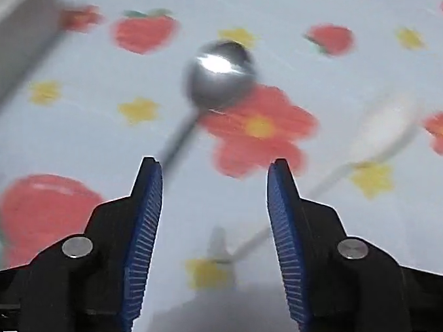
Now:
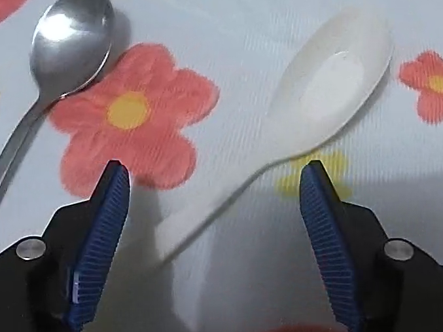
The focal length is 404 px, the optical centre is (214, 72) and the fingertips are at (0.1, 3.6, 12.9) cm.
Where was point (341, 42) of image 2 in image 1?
[391, 103]
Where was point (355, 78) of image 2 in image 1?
[399, 125]
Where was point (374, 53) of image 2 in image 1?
[410, 111]
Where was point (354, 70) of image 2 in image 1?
[398, 120]
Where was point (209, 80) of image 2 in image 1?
[312, 115]
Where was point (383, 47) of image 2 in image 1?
[415, 108]
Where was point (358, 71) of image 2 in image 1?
[400, 121]
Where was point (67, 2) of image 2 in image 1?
[221, 51]
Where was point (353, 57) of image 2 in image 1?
[398, 112]
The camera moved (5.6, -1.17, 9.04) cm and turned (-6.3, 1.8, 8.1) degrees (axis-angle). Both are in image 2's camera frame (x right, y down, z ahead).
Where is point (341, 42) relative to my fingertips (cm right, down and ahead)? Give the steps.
In image 1: (391, 103)
Lens distortion: too large to triangulate
Depth by eye ≈ 14.9 cm
Right of the camera = (x - centre x) · depth / focal length = (341 - 214) · 14.9 / 404 = 4.7 cm
Down from the camera = (y - centre y) · depth / focal length = (42 - 72) · 14.9 / 404 = -1.1 cm
From the fingertips = (right, down, depth) - fingertips = (4.7, -1.1, 14.9) - (0.1, 3.6, 12.9) = (4.6, -4.7, 2.0) cm
Between the fingers? no
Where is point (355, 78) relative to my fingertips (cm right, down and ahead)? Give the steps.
In image 1: (399, 125)
Lens distortion: too large to triangulate
Depth by eye ≈ 14.1 cm
Right of the camera ≈ 5.1 cm
Down from the camera ≈ 0.2 cm
From the fingertips = (right, down, depth) - fingertips = (5.1, 0.2, 14.1) - (0.1, 3.6, 12.9) = (5.0, -3.4, 1.2) cm
Between the fingers? no
